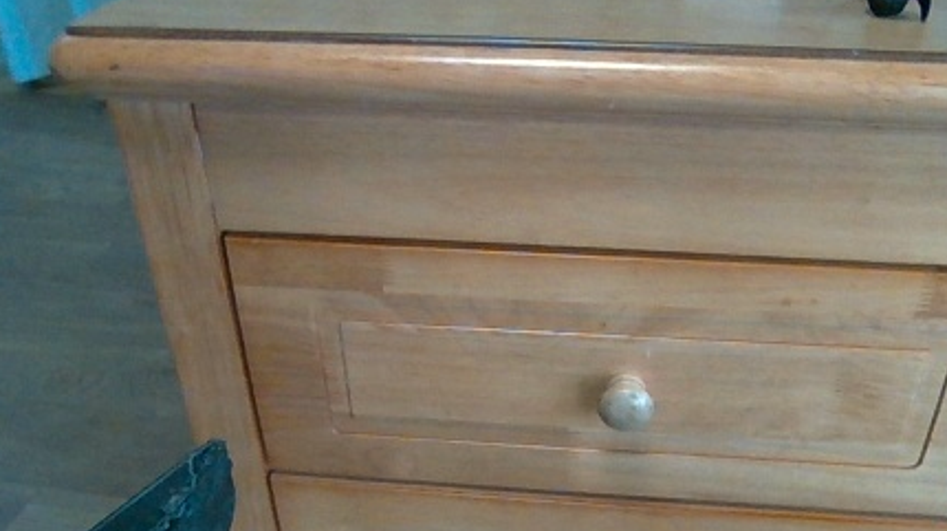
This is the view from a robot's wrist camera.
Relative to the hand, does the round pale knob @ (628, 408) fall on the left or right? Right
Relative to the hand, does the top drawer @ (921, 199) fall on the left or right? Right
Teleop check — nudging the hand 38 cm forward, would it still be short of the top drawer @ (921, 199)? No
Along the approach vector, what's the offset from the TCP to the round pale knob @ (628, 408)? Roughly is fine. Approximately 23 cm
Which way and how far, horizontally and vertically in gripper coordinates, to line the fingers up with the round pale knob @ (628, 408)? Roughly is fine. Right 4 cm, down 18 cm
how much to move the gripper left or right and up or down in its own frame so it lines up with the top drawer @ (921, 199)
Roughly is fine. Right 15 cm, down 8 cm
